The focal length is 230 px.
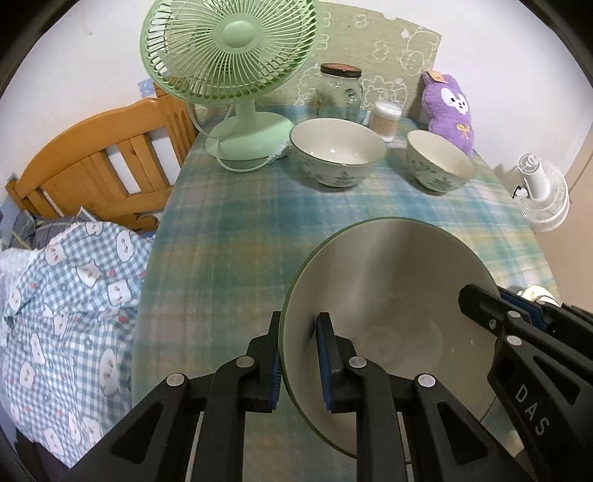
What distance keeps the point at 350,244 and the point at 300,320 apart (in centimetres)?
4.8

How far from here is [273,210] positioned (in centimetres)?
27.9

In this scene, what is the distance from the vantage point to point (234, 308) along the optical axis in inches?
8.35

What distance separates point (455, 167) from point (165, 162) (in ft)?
2.191

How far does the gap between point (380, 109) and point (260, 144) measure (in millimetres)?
233

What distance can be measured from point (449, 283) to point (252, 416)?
185 mm

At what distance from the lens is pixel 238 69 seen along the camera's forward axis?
183 millimetres

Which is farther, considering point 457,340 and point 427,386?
point 457,340

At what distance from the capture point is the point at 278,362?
8.4 cm

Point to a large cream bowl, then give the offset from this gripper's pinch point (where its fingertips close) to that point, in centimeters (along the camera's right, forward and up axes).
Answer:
[388, 314], offset (6.1, 1.2, -0.4)

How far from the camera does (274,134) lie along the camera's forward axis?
349mm

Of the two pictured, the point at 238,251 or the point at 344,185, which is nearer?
the point at 238,251

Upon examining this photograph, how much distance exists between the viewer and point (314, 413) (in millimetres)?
78

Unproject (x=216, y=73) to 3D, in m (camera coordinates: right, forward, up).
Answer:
(-0.092, 0.179, 0.206)

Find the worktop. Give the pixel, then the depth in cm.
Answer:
(241, 230), 26.2 cm

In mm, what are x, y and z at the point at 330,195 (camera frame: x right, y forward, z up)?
(42, 297, 84)

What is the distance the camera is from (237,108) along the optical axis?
0.312m

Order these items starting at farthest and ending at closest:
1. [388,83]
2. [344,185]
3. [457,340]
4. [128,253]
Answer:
[128,253] > [388,83] > [344,185] > [457,340]

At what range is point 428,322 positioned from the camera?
132 millimetres
